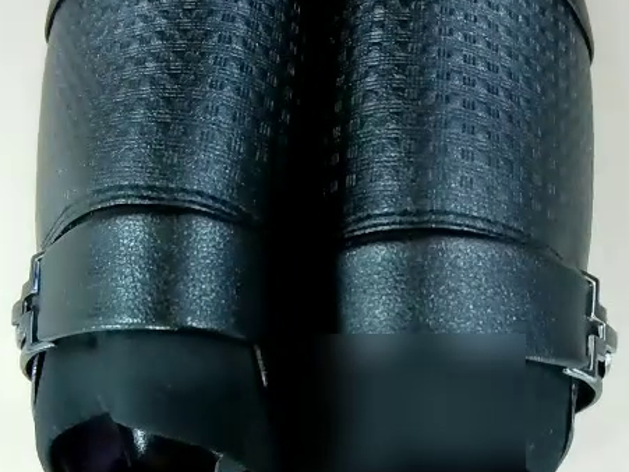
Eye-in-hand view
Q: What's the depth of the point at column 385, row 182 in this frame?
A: 0.108 m.
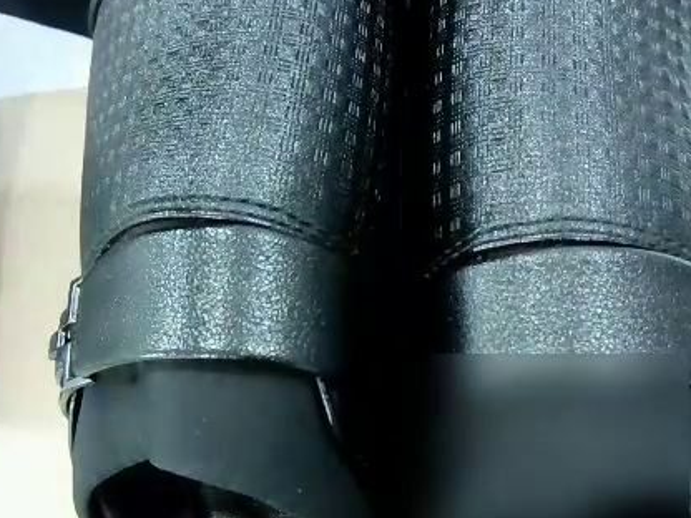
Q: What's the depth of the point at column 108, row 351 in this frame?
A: 0.108 m.
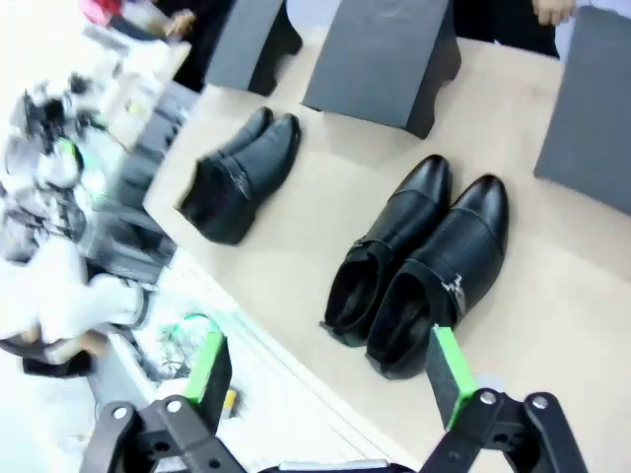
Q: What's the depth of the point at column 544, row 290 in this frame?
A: 0.350 m.
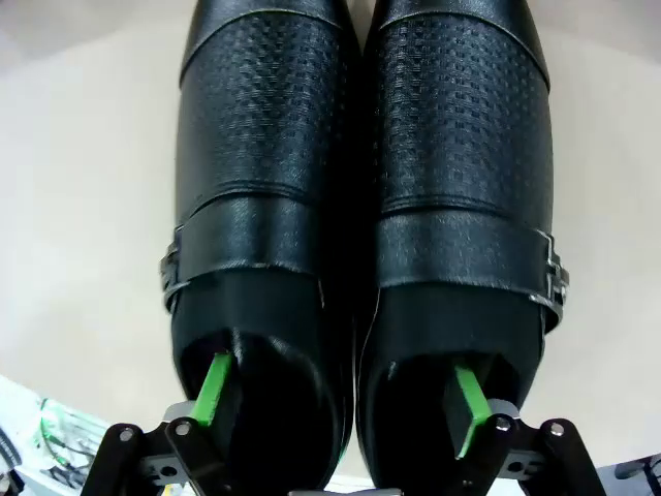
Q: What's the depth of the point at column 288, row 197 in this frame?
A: 0.115 m.
